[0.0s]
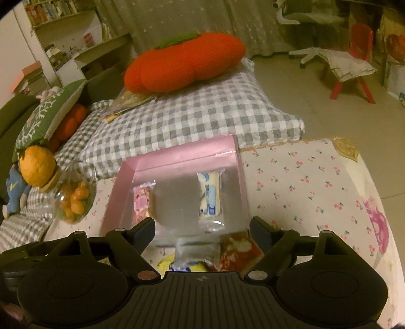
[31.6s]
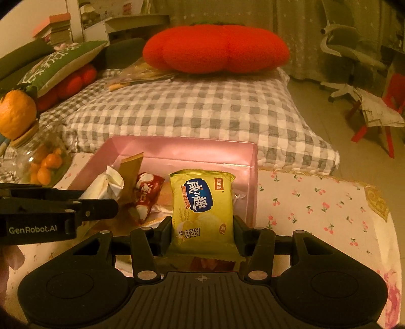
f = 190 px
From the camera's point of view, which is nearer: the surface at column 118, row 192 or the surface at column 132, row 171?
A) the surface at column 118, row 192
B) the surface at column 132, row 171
A
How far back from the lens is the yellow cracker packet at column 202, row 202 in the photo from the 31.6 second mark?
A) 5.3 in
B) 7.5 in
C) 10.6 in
A
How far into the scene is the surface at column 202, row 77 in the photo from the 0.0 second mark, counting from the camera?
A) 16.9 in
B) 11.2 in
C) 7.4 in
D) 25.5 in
A
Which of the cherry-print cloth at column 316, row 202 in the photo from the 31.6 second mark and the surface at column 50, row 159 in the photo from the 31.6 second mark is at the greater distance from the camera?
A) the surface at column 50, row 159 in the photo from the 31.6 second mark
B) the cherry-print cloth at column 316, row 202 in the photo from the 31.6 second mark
A
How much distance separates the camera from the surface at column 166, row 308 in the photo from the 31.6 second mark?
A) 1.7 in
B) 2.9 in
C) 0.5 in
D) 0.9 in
A
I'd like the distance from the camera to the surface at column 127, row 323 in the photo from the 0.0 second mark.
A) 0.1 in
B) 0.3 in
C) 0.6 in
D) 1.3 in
D
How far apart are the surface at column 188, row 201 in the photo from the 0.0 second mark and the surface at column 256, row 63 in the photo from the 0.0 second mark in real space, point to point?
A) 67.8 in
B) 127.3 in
A
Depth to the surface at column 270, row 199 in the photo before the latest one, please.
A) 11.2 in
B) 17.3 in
A
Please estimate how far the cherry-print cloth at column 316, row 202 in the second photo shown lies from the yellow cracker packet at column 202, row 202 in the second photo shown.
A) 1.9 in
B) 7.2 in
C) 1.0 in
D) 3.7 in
B
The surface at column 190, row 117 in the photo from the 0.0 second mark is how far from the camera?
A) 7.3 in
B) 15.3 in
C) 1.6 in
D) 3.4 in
B
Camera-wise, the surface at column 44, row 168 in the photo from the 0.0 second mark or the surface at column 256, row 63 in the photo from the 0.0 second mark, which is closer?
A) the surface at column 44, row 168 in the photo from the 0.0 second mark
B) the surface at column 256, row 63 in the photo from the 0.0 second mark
A
